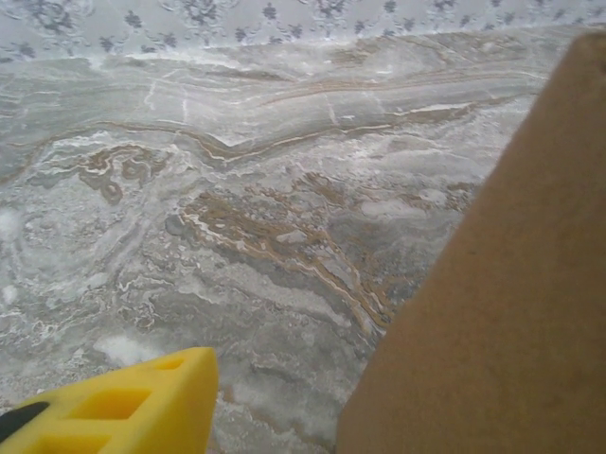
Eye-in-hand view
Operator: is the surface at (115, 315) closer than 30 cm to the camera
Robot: yes
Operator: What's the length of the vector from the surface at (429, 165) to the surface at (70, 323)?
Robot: Just about 22.5 cm.
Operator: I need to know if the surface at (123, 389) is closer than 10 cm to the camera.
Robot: yes
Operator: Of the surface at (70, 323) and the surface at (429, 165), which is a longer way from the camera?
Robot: The surface at (429, 165) is the farther one.
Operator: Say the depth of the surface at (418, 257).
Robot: Looks like 20.6 cm.
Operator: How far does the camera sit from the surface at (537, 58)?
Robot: Around 34.0 cm.
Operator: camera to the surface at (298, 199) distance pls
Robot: Depth: 22.5 cm.
